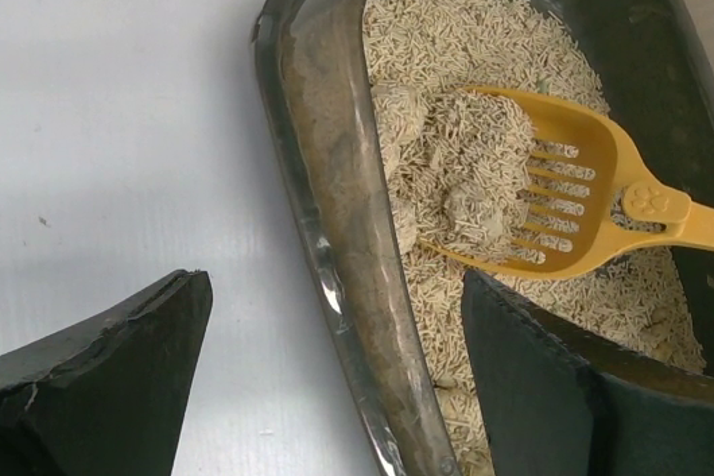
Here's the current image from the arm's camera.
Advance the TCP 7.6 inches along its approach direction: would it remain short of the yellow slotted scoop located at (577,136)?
no
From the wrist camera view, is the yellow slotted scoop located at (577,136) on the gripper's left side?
no
